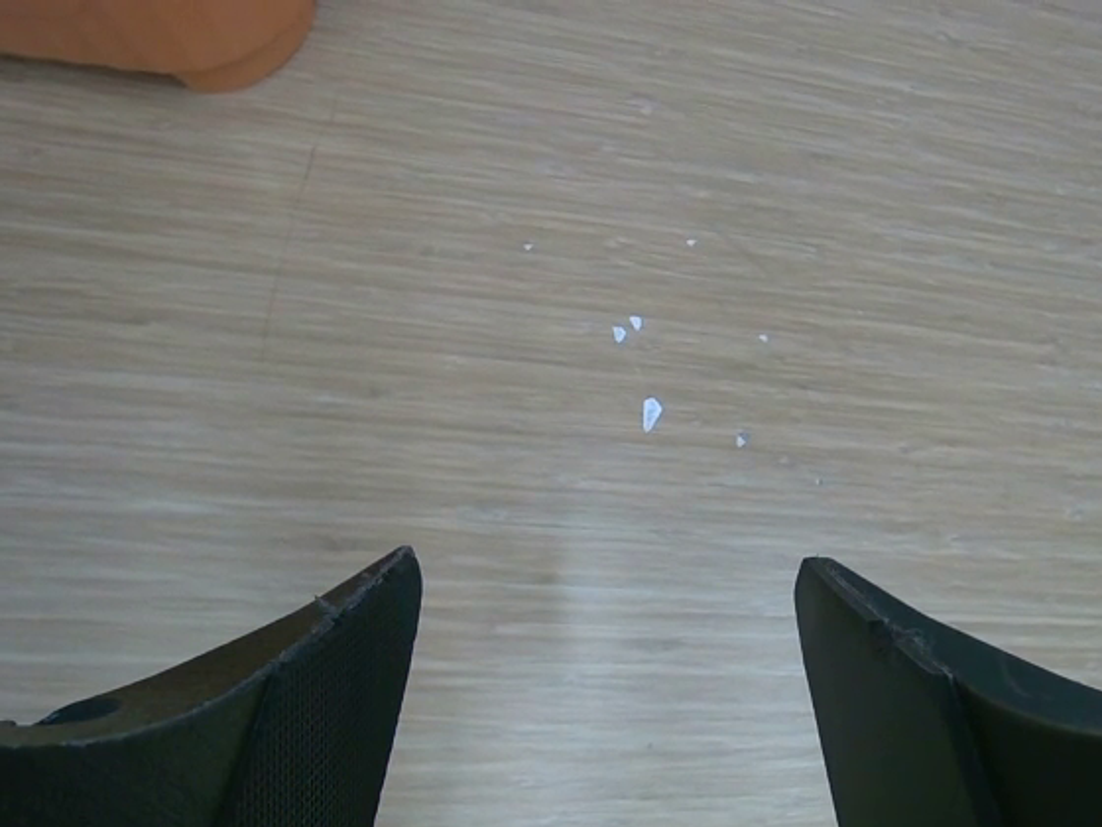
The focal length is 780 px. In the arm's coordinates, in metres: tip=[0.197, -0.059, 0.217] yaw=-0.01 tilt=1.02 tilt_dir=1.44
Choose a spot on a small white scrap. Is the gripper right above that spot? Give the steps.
Small white scrap: at (654, 408)
Going straight down, the gripper lands at: (526, 577)
Offset right in the image ~ 0.059 m
Offset up in the image ~ 0.081 m
Image right, in the arm's axes = (cos(yaw), sin(yaw)) = (cos(-0.01), sin(-0.01)) = (1.000, -0.010)
Image up, in the arm's axes = (-sin(yaw), cos(yaw)) = (0.010, 1.000)
Move = offset right * image right + offset up * image up = 0.059 * (1.000, -0.010) + 0.081 * (0.010, 1.000) = (0.060, 0.080) m
Goal = tip + move = (0.197, -0.059) + (0.060, 0.080) = (0.257, 0.021) m
Length of the move = sqrt(0.060**2 + 0.080**2) = 0.100 m
Lined up (within 0.02 m)? 0.100 >= 0.02, so no
